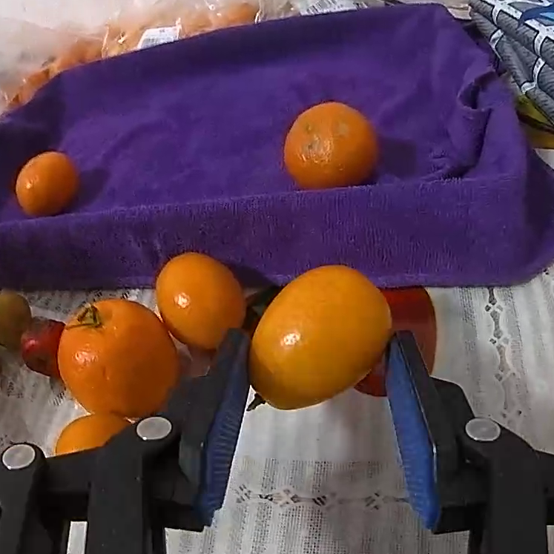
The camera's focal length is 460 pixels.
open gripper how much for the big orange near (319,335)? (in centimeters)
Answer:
4.1 cm
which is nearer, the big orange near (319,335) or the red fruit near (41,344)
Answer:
the big orange
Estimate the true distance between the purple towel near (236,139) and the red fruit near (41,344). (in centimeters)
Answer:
15.6 cm
